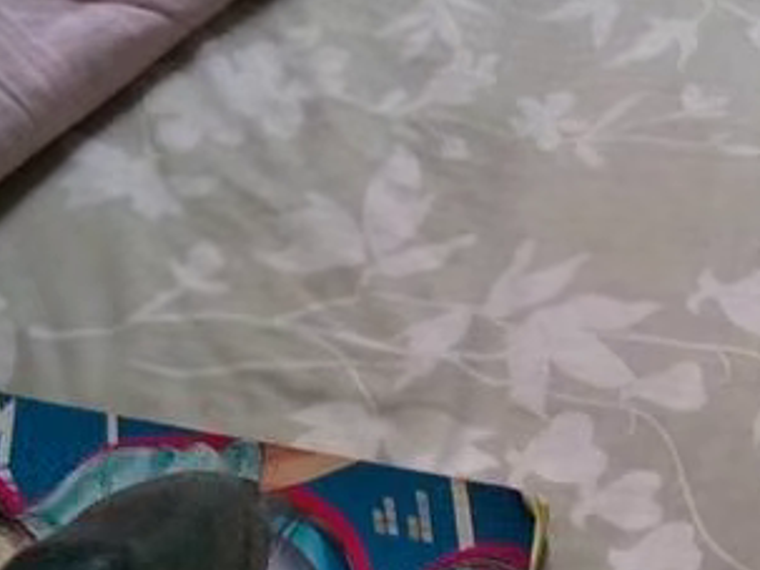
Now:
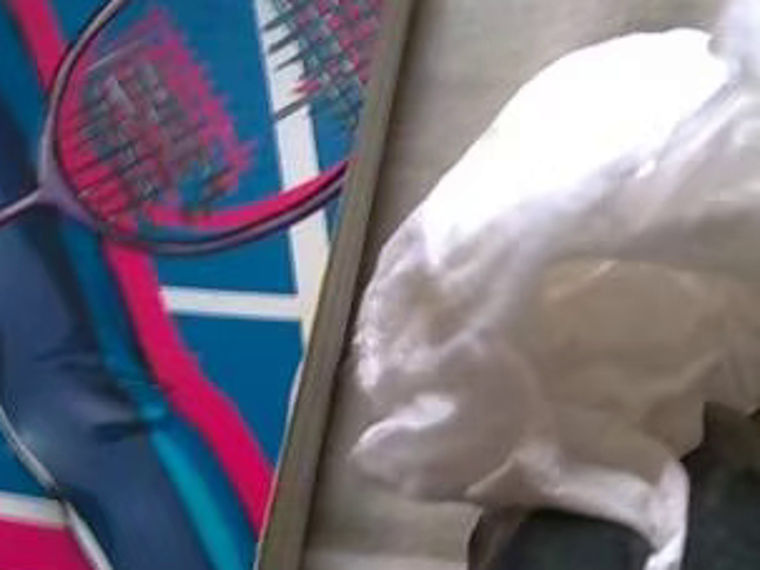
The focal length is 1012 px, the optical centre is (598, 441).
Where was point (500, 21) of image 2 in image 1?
out of view
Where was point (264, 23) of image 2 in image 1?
out of view
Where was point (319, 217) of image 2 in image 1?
out of view
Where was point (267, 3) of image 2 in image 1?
out of view
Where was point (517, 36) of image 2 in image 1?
out of view
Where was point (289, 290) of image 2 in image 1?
out of view
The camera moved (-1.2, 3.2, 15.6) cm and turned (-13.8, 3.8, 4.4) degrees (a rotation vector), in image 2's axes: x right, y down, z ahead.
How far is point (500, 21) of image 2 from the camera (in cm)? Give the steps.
Match in image 1: out of view, so can't triangulate
Depth by eye ≈ 12.9 cm
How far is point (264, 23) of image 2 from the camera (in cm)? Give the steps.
Match in image 1: out of view, so can't triangulate
Depth by eye ≈ 12.3 cm
